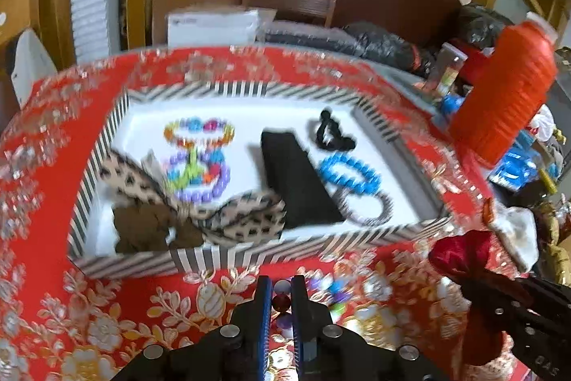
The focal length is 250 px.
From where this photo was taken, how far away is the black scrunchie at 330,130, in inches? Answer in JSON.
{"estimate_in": 11.8}
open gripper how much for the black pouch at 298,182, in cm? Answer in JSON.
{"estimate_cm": 4.3}
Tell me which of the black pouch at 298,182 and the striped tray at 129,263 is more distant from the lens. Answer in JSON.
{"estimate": "black pouch"}
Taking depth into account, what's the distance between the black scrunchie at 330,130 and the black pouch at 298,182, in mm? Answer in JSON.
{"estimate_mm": 142}
